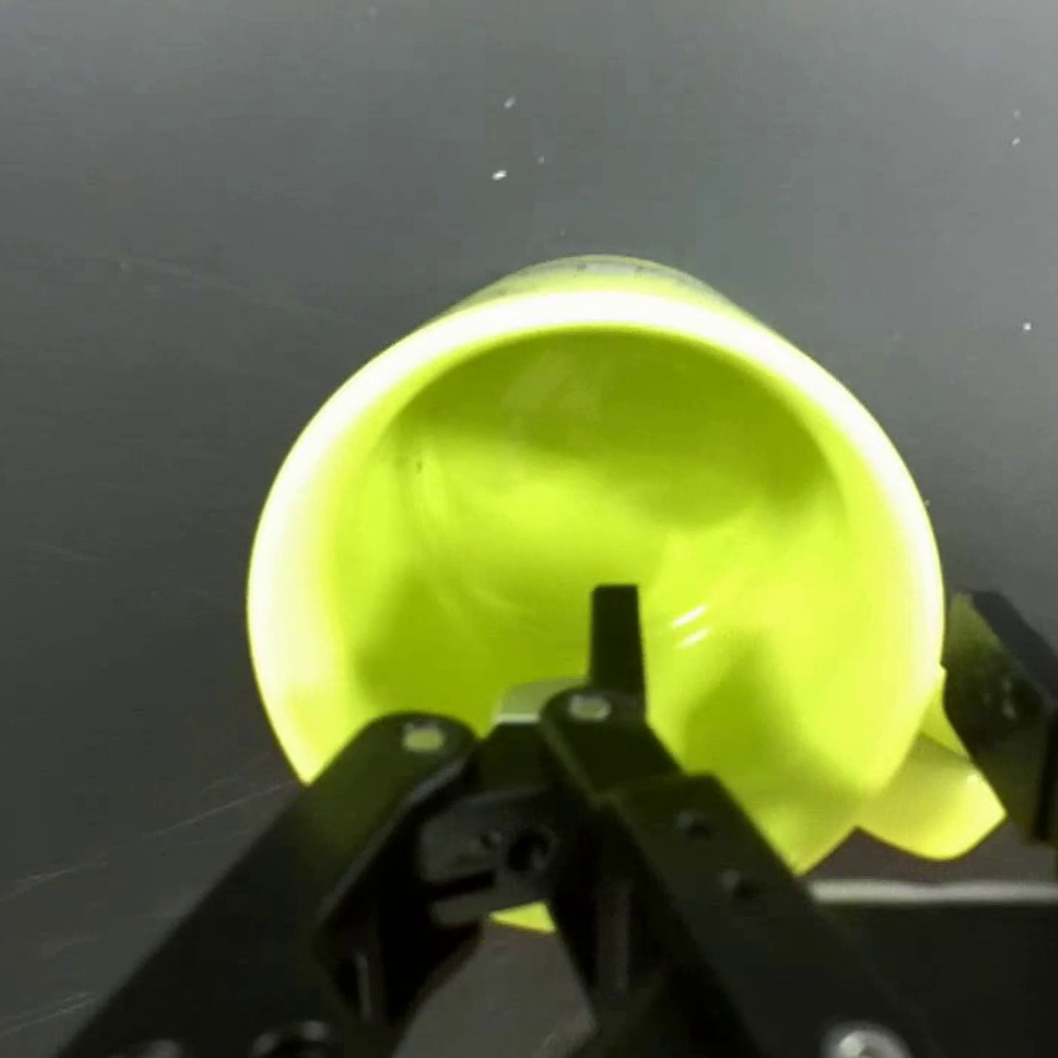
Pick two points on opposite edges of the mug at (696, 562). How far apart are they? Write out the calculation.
Actual size ≈ 8.8 cm
Opposite edges: (272, 484), (943, 608)
Size in the image = √((943 - 272)² + (608 - 484)²) = 682 px
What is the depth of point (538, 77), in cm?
20.2
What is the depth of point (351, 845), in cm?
9.9
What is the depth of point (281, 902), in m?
0.092
